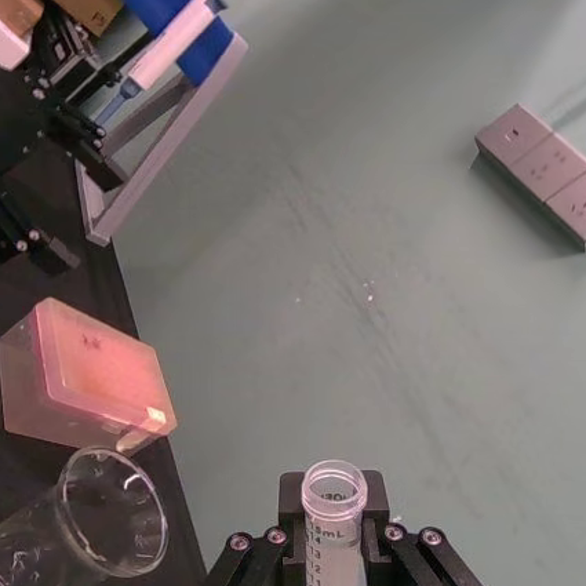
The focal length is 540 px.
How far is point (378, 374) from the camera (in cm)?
82.4
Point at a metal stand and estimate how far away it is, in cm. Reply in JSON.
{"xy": [105, 211], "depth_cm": 61.1}
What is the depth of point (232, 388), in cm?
93.6
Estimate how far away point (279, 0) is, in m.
1.31
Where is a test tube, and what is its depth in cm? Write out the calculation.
Location: (334, 484)
Edge pixels: (306, 530), (360, 530)
Apparent span = 360 - 306 = 54 px
Physical span ≈ 1.4 cm
Depth = focal length · physical span / apparent span = 540 · 1.4 / 54 = 14.0 cm
